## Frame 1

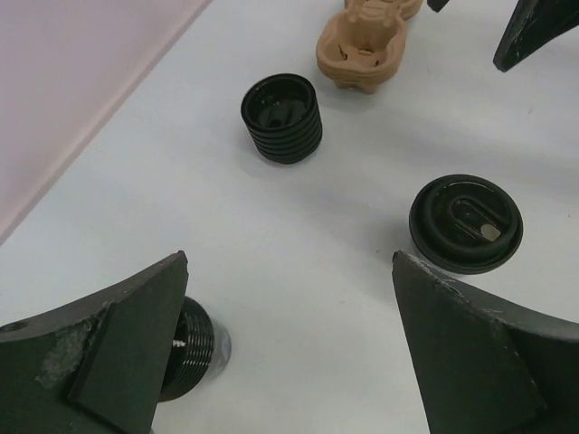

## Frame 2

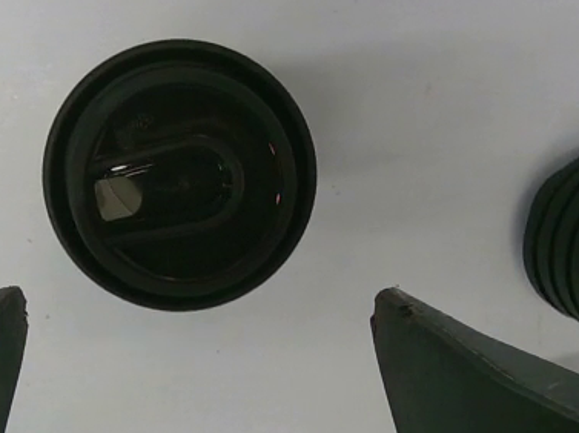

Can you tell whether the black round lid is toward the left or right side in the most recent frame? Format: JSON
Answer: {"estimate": "left"}
